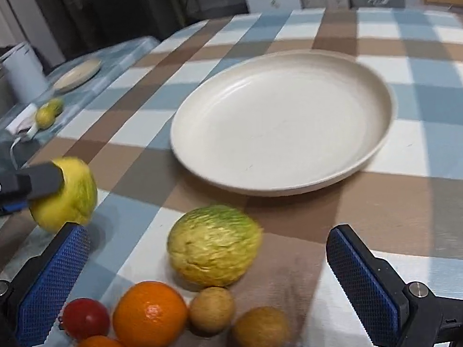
Query: What's the depth to the cream plate located at (292, 122), in centimeters?
Result: 22.6 cm
Query: Quick check: how far is the cream plate located at (292, 122) from the yellow fruit located at (74, 203), in centimeters?
Result: 17.1 cm
Query: What's the camera depth reading for the yellow fruit located at (74, 203), in centimeters?
Result: 16.3 cm
Query: Give me the width of the greenish fruit located at (215, 241), please. (in centimeters)
Result: 4.3 cm
